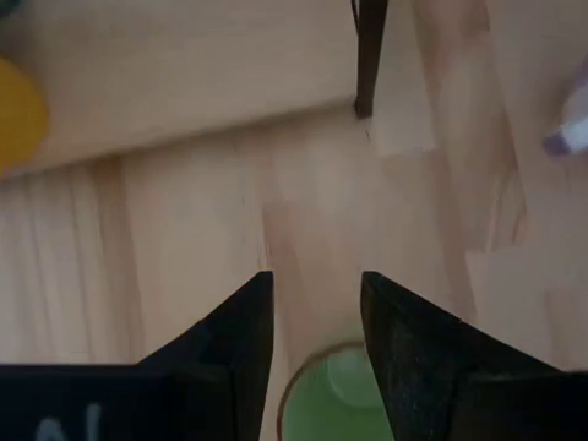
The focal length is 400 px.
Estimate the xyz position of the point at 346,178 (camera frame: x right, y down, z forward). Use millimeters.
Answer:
(39, -31, 298)

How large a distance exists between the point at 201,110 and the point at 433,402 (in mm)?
245

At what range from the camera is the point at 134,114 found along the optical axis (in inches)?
10.91

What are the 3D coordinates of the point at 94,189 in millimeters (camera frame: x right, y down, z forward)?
(-166, -26, 327)

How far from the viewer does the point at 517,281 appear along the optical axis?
27.8 centimetres

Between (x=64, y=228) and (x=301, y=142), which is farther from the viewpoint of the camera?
(x=64, y=228)

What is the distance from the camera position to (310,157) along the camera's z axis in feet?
0.99

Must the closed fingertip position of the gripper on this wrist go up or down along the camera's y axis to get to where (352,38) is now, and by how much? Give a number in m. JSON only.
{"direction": "up", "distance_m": 0.138}

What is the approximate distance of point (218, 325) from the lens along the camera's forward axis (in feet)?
0.24

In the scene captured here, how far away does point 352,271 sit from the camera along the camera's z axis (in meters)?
0.29

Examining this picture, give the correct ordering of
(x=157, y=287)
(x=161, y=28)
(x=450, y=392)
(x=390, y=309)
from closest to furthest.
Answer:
(x=450, y=392), (x=390, y=309), (x=161, y=28), (x=157, y=287)

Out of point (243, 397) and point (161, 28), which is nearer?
point (243, 397)

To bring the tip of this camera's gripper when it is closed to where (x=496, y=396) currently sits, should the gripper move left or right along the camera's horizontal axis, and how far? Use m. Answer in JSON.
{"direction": "right", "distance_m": 0.017}

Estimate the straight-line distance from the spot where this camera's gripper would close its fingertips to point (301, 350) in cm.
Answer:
20.2

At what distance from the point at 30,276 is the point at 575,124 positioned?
0.40 m

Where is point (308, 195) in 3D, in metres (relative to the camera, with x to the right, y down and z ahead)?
(0.011, -0.019, 0.301)

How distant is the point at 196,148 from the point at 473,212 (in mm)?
214

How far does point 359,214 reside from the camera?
0.969 feet

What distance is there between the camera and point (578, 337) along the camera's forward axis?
10.66 inches

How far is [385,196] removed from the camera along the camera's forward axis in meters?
0.29

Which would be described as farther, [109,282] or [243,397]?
[109,282]

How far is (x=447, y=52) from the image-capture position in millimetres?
291

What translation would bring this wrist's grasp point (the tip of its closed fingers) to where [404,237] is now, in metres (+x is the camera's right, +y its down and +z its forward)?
(0.072, -0.008, 0.181)

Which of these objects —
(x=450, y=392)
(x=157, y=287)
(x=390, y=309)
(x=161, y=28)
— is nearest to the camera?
(x=450, y=392)

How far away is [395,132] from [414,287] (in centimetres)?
11.4

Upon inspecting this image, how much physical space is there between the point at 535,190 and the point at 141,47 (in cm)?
29.5

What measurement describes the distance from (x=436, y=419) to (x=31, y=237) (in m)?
0.37
